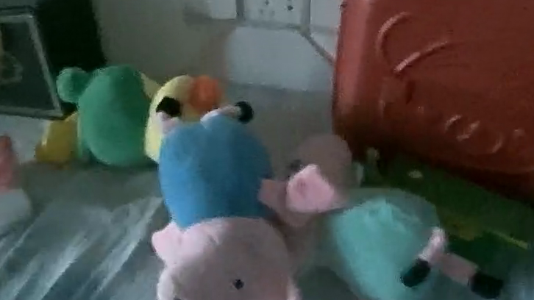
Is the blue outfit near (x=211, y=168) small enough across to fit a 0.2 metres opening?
yes
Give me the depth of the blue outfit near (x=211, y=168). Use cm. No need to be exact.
34
